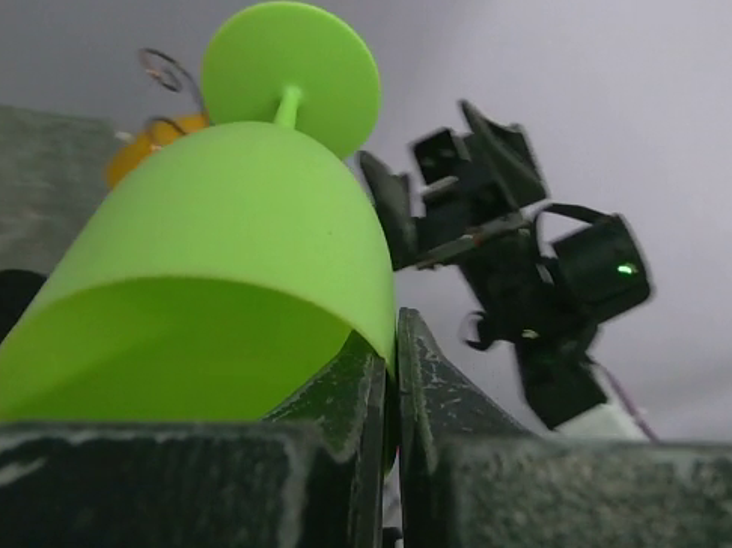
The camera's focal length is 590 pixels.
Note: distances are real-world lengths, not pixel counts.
distance from the point at (308, 234) to the point at (439, 240) is roughly 0.277 m
In camera coordinates, the point at (308, 234) has a depth of 0.114 m.
Looking through the camera, the point at (497, 333) is about 0.455 m away.
The point at (556, 92) appears at a camera distance of 0.793 m.
Judging by eye, the point at (183, 152) is 0.130 m from the camera.
